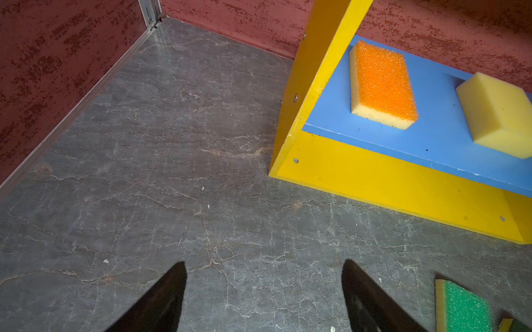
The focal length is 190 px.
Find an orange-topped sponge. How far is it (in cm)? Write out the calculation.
Pixel: (383, 101)
Edges: (350, 86), (410, 83)
Apparent size = √((410 − 350)² + (86 − 83)²) = 60 px
Actual size ≈ 7.3 cm
Distance = focal length × actual size ÷ apparent size = 190 × 7.3 ÷ 60 = 23.1 cm
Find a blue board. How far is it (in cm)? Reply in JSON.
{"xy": [435, 144], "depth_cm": 22.7}
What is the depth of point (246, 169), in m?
0.328
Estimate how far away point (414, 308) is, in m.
0.281
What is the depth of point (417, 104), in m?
0.255
